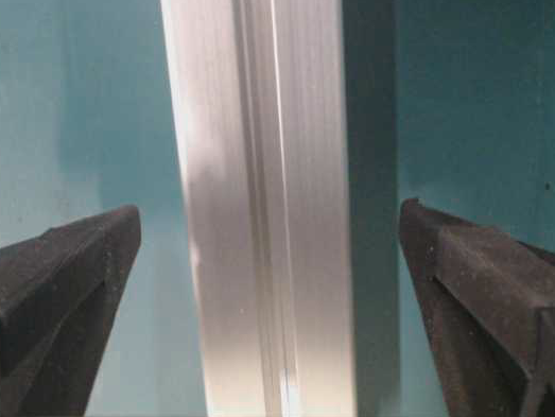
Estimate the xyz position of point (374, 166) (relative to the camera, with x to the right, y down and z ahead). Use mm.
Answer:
(25, -11, 181)

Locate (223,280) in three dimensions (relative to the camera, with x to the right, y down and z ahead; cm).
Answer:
(-1.0, 1.3, 12.5)

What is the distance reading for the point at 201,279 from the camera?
12.5 centimetres

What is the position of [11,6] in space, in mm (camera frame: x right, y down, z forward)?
(-63, -48, 160)

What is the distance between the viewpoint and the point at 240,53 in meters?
0.11

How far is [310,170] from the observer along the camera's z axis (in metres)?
0.12

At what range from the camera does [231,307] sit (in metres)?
0.13

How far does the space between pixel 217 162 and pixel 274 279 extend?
2.5 centimetres

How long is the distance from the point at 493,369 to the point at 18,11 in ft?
0.43

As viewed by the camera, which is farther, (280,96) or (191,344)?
(191,344)

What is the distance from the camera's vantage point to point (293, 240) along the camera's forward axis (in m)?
0.12

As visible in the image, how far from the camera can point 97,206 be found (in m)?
0.18

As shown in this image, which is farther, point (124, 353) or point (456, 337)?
point (124, 353)

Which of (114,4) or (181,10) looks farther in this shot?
(114,4)

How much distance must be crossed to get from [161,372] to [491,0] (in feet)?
0.43

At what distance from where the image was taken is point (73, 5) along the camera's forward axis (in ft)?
0.53

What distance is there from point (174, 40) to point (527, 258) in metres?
0.07

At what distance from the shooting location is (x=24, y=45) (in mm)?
163

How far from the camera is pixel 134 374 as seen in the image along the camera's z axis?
7.59 inches

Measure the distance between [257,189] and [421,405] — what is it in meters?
0.11

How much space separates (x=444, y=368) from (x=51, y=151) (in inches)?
4.19
